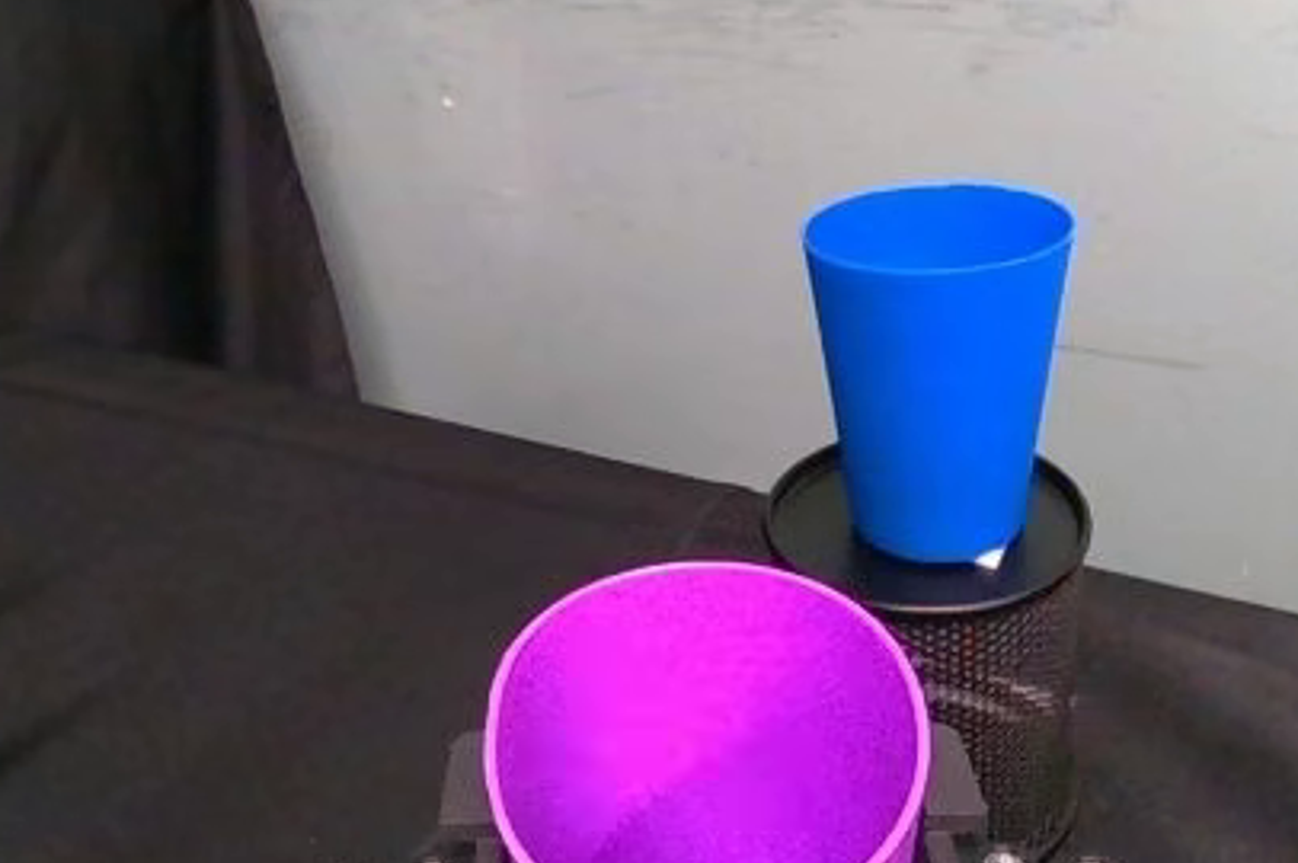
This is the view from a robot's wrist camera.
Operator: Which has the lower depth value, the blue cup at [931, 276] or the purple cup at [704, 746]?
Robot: The purple cup.
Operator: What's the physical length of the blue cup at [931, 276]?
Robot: Approx. 9.6 cm.
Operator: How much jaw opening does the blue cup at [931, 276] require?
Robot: Approx. 5.0 cm.
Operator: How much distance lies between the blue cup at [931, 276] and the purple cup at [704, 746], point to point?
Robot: Approx. 13.5 cm.
